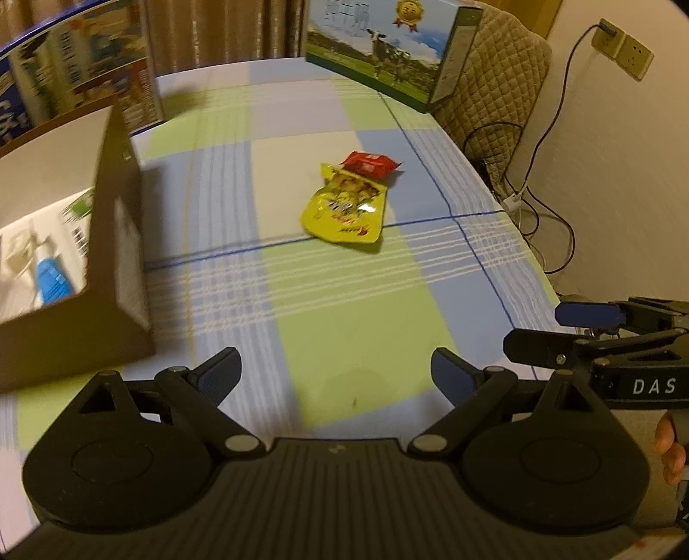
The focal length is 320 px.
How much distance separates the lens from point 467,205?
1.221 feet

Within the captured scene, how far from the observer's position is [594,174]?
22.66 inches

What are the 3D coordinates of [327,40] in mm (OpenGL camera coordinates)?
(-20, 422, -475)

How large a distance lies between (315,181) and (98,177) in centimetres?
23.6

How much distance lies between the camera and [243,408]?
224mm

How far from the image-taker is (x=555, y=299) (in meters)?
0.315

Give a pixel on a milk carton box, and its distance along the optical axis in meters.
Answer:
(383, 48), 0.427 meters

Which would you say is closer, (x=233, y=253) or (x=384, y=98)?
(x=233, y=253)

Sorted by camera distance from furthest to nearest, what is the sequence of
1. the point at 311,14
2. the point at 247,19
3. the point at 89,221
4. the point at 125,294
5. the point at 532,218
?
1. the point at 247,19
2. the point at 532,218
3. the point at 311,14
4. the point at 125,294
5. the point at 89,221

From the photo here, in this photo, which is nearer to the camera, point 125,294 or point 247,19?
point 125,294

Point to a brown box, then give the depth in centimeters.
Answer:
(116, 267), 19.0 centimeters

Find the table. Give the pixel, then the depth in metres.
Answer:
(353, 310), 0.281 metres

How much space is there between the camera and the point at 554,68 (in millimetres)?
581

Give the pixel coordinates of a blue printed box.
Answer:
[73,82]

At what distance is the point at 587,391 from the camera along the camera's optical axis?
0.219 ft

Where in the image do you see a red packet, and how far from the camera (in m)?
[370,164], 0.350 m

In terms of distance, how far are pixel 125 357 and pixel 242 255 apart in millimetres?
144

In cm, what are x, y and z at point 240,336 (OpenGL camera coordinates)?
(-8.2, -5.3, -25.5)

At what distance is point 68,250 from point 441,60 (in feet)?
1.823

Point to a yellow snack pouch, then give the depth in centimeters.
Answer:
(345, 209), 32.3 centimeters

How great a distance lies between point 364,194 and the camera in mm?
344

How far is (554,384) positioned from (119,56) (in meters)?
0.493

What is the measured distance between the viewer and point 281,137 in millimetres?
396
